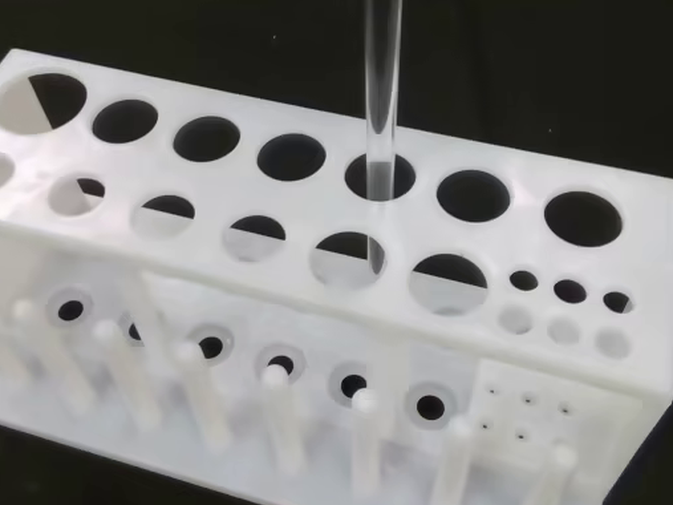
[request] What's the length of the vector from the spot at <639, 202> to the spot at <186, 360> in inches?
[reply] roughly 5.4 in
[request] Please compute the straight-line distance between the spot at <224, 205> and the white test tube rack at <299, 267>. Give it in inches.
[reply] roughly 1.3 in
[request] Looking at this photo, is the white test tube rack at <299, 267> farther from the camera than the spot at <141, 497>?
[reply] no
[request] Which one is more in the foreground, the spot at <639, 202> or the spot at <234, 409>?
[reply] the spot at <639, 202>
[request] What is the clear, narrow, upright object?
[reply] It looks like a glass test tube.
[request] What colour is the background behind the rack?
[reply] The background is black.
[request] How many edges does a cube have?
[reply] A cube has twelve edges.
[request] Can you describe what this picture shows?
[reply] A white plastic rack with rows of round holes and upright pegs stands on a dark surface. A clear tube is upright in one of the larger holes, and the other large holes are empty.
